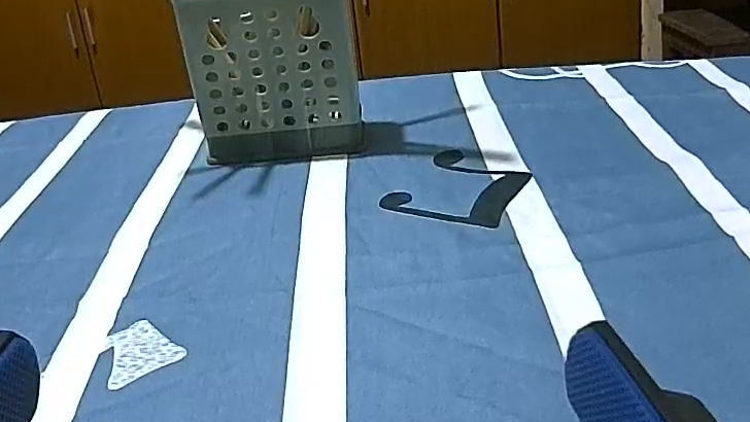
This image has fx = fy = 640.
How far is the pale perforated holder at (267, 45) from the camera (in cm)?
48.8
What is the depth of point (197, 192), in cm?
46.9
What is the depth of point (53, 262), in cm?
40.4
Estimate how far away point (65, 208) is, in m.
0.474
